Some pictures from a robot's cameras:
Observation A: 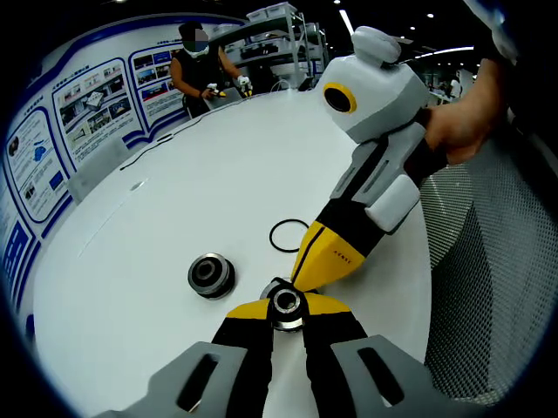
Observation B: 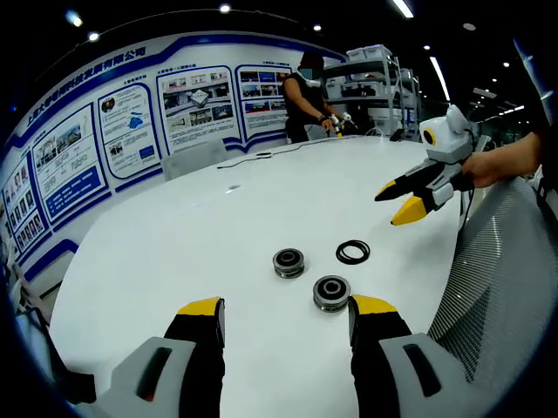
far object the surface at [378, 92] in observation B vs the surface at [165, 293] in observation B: The surface at [378, 92] in observation B
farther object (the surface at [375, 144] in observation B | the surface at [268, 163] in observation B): The surface at [375, 144] in observation B
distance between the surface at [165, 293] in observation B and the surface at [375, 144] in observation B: 1.300 meters
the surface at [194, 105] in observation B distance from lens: 1.705 meters
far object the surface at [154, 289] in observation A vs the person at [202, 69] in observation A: The person at [202, 69] in observation A
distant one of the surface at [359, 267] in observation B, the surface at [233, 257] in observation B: The surface at [233, 257] in observation B
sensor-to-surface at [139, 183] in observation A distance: 0.381 meters
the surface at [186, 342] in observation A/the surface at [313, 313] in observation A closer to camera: The surface at [313, 313] in observation A
